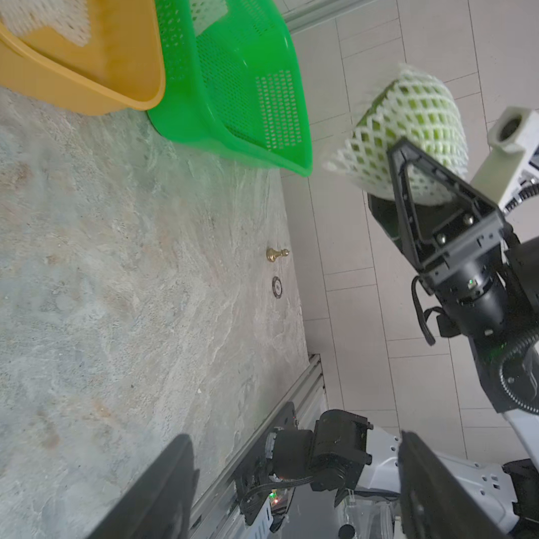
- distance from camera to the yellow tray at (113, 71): 12.1 inches.
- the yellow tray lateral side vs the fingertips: Left.
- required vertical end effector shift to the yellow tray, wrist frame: Up by 3.4 inches.
